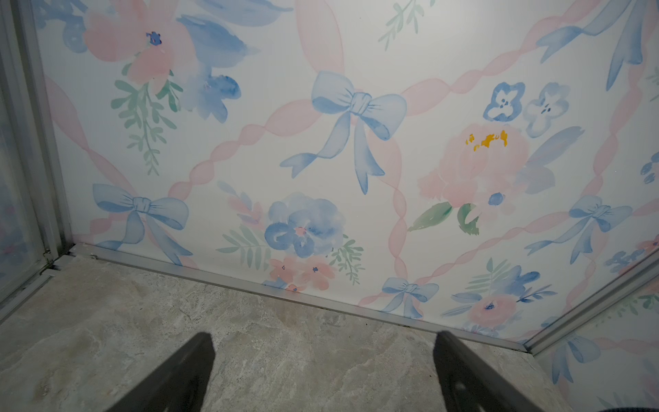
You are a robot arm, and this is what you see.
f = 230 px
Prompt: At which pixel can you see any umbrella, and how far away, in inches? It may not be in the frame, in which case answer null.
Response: null

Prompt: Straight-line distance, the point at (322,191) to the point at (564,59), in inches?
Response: Straight line: 15.6 inches.

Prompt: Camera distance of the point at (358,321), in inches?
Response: 20.1 inches.

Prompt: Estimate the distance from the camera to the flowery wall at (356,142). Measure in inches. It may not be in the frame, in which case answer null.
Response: Looks like 14.4 inches.

